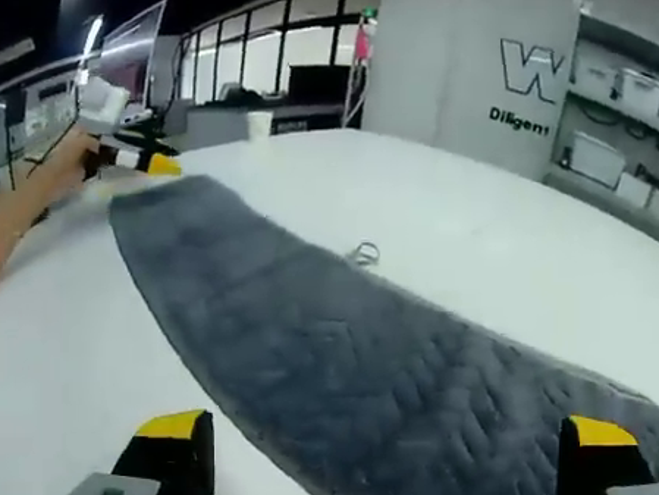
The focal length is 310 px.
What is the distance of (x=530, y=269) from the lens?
0.308m

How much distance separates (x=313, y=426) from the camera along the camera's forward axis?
0.147 meters

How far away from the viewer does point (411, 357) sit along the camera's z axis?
0.629ft

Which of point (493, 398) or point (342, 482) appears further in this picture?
point (493, 398)

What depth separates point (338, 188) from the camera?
1.610ft

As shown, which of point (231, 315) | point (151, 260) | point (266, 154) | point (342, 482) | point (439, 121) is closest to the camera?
point (342, 482)

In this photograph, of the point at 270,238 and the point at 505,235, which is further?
the point at 505,235

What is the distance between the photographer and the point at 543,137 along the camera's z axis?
192.7 centimetres

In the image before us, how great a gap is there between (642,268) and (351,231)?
53.9 centimetres

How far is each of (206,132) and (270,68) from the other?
2.390 m

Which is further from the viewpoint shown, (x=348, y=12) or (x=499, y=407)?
(x=348, y=12)

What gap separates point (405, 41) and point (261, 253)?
9.189 feet

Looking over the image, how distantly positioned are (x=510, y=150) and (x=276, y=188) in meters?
2.396

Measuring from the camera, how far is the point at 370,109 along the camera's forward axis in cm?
269.3

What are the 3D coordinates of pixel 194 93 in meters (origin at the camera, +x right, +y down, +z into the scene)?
(-2.764, -3.070, 5.218)

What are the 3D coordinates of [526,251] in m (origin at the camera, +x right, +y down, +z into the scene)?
(0.256, 0.001, 0.349)

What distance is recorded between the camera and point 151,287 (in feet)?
0.805

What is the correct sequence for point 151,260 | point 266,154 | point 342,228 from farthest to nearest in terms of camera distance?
point 266,154 → point 342,228 → point 151,260

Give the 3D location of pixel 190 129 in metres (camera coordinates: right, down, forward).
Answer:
(-1.359, -1.132, 2.617)

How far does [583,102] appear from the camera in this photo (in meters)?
1.592

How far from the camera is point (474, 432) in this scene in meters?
0.138

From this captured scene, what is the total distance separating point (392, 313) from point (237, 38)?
5.663m

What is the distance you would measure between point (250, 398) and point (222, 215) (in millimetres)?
265
